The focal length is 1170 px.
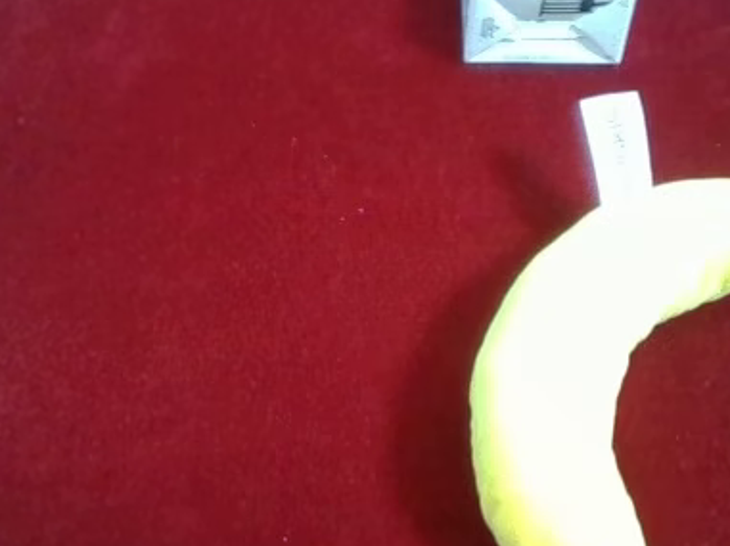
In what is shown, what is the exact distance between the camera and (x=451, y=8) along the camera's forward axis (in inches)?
19.67

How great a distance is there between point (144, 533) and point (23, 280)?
0.356 ft

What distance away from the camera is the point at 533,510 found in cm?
33.4

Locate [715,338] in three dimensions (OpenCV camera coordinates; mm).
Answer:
(123, 23, 413)

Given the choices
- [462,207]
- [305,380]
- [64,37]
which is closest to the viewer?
[305,380]

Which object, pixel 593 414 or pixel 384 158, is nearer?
pixel 593 414

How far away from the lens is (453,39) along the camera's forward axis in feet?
1.606

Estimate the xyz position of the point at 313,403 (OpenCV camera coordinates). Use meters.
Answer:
(-0.018, 0.044, 0.394)

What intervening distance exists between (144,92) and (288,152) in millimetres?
66

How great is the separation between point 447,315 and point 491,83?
0.370 feet

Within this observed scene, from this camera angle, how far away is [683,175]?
45.3 cm

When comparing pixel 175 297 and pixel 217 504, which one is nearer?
pixel 217 504

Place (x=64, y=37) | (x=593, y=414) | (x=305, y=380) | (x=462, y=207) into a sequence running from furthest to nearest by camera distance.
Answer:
(x=64, y=37) > (x=462, y=207) > (x=305, y=380) > (x=593, y=414)

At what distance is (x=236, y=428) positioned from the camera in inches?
15.29

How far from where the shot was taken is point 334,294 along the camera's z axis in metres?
0.419

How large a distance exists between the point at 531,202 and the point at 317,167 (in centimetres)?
8.3

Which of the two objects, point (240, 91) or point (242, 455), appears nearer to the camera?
point (242, 455)

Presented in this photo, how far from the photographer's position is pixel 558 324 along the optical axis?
0.364 m

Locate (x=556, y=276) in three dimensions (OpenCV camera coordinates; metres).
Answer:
(0.061, 0.001, 0.375)

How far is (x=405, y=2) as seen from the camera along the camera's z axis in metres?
0.501

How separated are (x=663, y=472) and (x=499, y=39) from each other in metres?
0.186

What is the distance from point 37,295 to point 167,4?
151mm

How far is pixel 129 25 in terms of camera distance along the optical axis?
0.490m
